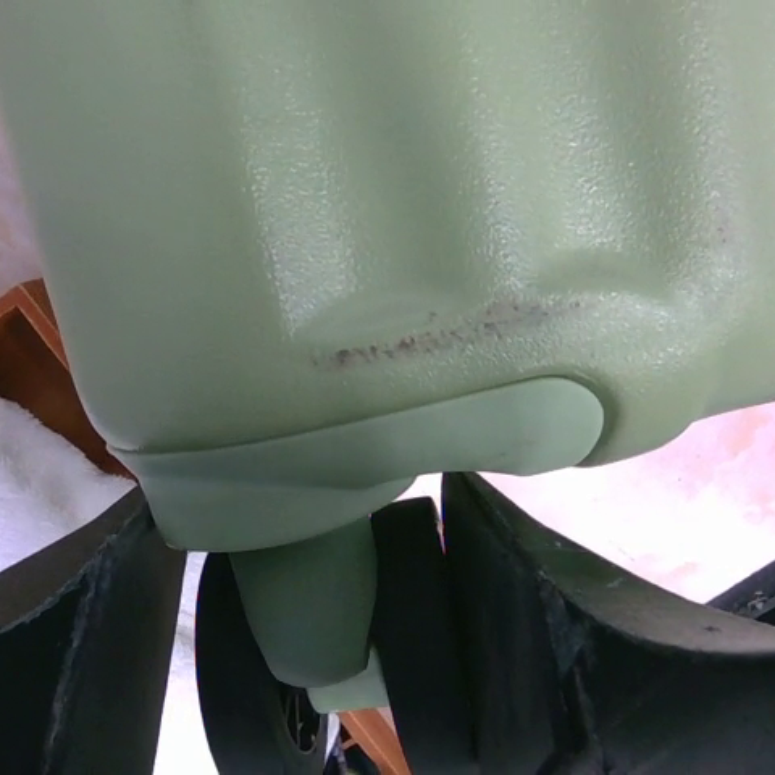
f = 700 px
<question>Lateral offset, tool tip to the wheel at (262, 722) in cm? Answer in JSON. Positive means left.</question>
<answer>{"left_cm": 0.9}</answer>
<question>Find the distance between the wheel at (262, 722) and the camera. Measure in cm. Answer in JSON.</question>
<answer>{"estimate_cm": 12.1}</answer>
